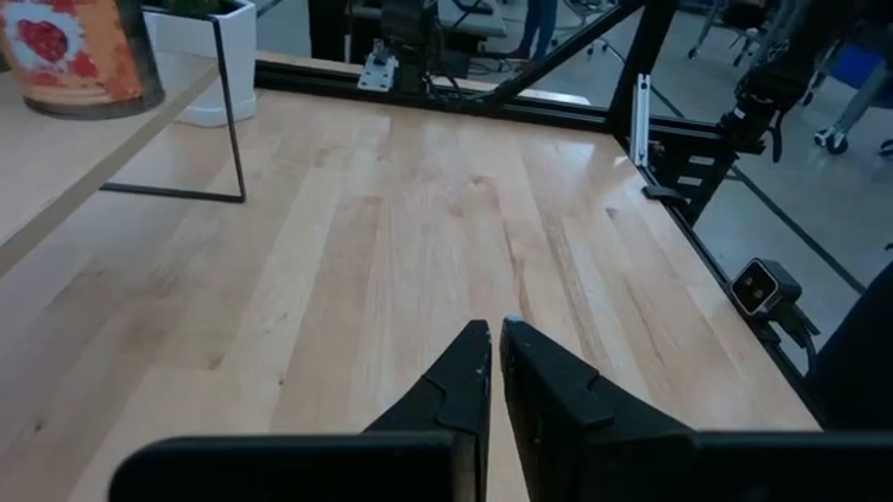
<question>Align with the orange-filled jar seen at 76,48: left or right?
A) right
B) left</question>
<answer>B) left</answer>
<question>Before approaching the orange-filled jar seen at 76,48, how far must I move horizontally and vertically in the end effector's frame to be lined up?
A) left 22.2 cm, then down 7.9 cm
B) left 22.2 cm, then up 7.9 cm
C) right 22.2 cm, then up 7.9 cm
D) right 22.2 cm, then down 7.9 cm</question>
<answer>B) left 22.2 cm, then up 7.9 cm</answer>
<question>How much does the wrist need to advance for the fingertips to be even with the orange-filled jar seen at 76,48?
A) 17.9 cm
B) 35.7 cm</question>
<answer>A) 17.9 cm</answer>
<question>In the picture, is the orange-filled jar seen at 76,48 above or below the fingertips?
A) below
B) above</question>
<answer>B) above</answer>
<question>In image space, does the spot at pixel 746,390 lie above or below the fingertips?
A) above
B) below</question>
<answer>B) below</answer>
